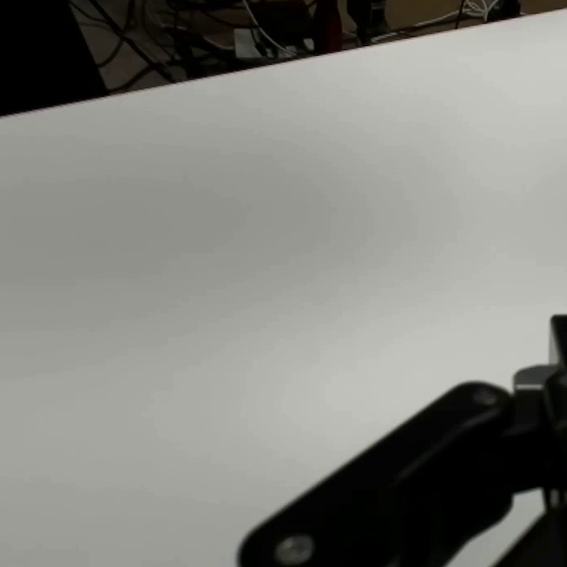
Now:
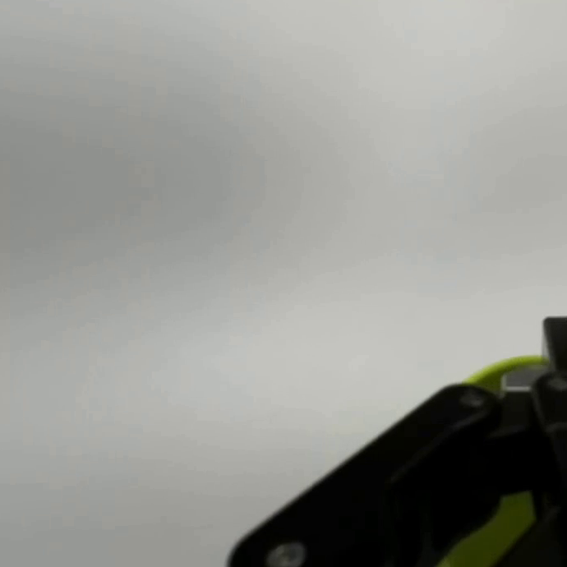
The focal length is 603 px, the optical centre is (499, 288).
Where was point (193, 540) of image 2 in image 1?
out of view
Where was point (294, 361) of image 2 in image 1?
hidden
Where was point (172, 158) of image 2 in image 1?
[291, 260]
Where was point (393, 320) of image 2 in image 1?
hidden
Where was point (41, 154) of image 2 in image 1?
[183, 259]
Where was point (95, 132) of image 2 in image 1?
[228, 237]
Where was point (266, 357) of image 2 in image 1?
hidden
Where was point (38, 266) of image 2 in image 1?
[176, 366]
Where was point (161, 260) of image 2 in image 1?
[279, 360]
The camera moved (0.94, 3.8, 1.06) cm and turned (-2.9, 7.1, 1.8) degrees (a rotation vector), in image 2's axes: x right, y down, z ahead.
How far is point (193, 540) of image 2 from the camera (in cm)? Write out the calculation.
In image 1: out of view, so can't triangulate
Estimated depth ≈ 22.9 cm
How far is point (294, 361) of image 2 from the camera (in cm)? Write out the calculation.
In image 1: hidden, so can't triangulate
Estimated depth ≈ 27.4 cm
